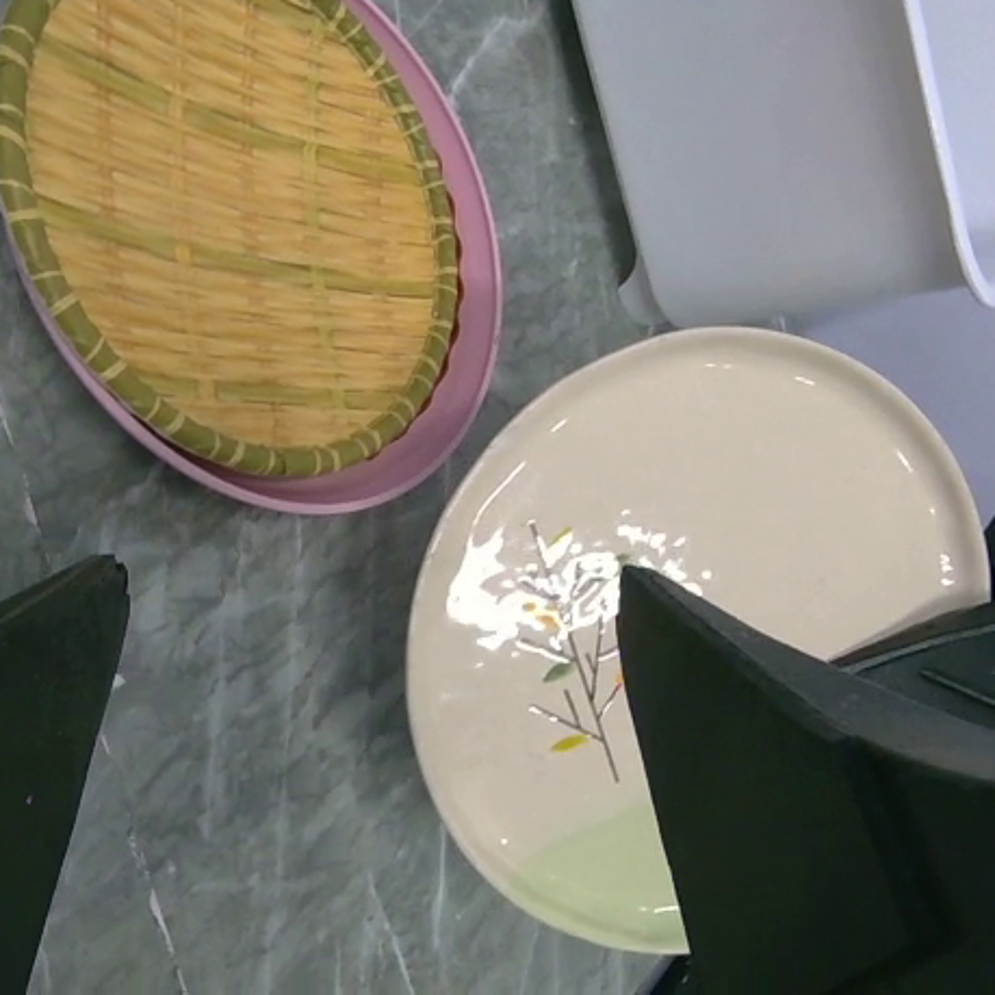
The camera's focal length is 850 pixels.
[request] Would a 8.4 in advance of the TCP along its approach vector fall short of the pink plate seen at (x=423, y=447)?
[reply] No.
